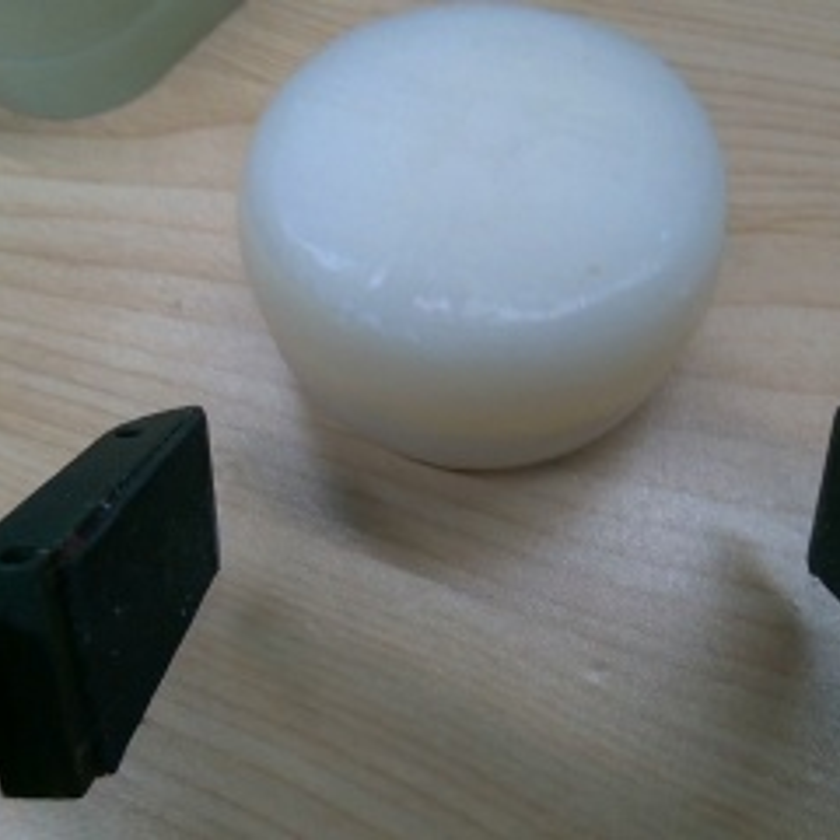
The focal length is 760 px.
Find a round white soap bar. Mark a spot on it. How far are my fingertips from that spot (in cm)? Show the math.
Where the fingertips would meet: at (510, 464), depth ≈ 11.2 cm
Round white soap bar: at (484, 190), depth ≈ 9.3 cm
Ahead = object depth − fingertip depth = 9.3 − 11.2 = -1.9 cm
Right of the fingertips ≈ -0.5 cm
Down from the fingertips ≈ -3.5 cm
Total distance = √(ahead² + right² + down²) = √((-1.9)² + (-0.5)² + (-3.5)²) = 4.0 cm
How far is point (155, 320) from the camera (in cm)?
13.0
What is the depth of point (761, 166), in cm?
14.5
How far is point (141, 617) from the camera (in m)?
0.07
